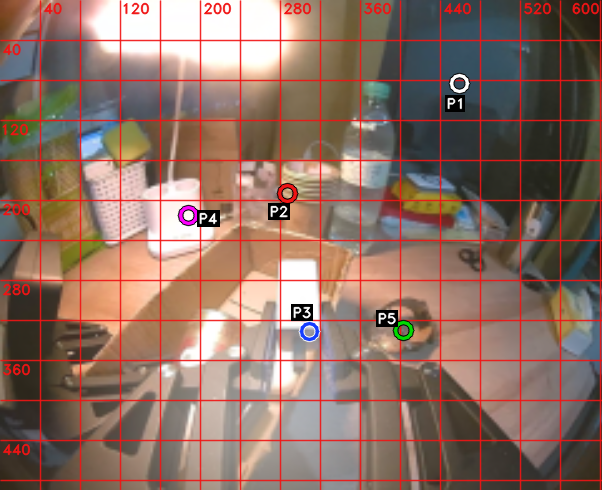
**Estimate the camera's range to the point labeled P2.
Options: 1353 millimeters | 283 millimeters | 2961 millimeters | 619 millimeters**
283 millimeters

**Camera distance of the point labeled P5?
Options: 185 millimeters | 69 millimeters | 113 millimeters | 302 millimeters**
185 millimeters

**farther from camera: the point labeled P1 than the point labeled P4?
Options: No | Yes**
Yes

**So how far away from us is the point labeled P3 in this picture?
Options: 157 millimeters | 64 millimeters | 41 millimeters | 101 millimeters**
101 millimeters

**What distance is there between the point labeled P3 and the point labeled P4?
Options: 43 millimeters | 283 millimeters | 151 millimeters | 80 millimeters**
283 millimeters

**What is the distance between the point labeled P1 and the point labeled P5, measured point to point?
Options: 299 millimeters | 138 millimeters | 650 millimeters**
650 millimeters

